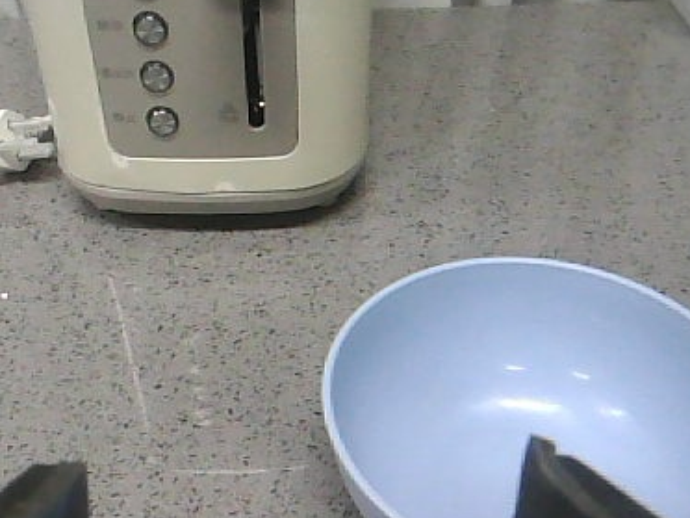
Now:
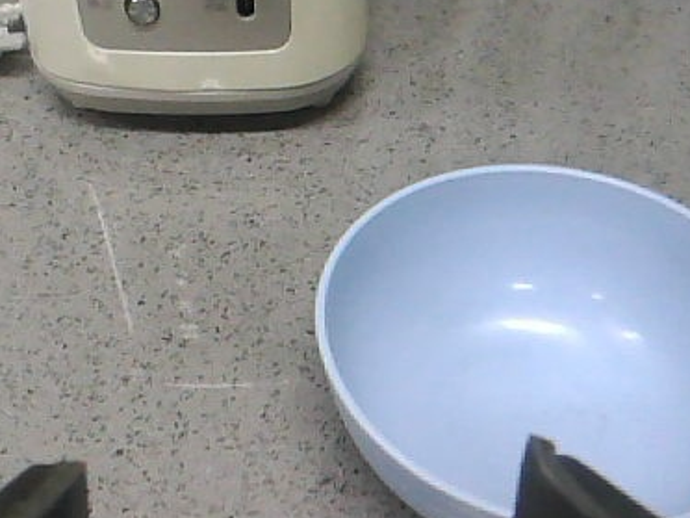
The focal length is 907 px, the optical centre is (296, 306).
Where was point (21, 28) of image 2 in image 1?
[50, 139]
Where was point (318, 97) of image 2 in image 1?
[323, 198]
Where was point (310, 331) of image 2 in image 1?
[318, 412]
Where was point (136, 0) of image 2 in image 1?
[157, 114]
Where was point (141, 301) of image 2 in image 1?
[159, 385]
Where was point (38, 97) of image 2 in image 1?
[63, 200]
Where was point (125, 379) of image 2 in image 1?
[142, 458]
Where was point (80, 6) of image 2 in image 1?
[106, 119]
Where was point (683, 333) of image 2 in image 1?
[667, 409]
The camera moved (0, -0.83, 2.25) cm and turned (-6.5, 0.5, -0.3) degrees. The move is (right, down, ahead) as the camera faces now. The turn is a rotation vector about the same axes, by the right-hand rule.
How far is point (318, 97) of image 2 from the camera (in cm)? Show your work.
Match in image 1: (323, 198)
Lens distortion: small
Without the rotation = (323, 198) rotated by (6.5, -0.5, 0.3) degrees = (316, 92)
Parallax in y = 92 - 97 = -5 px, too small to triangulate
Depth by eye ≈ 39.6 cm
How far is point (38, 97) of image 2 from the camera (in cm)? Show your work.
Match in image 1: (63, 200)
Lens distortion: small
Without the rotation = (63, 200) rotated by (6.5, -0.5, 0.3) degrees = (51, 92)
Parallax in x = 51 - 38 = 13 px
Pixels from centre = 51 - 296 = -245 px
Depth = (focal length * move right - pixels from centre * move ahead) / parallax = (907 * 0 - (-245) * 2.25) / 13 = (0 - (-551.25)) / 13 = 551.25 / 13 = 42.4 cm
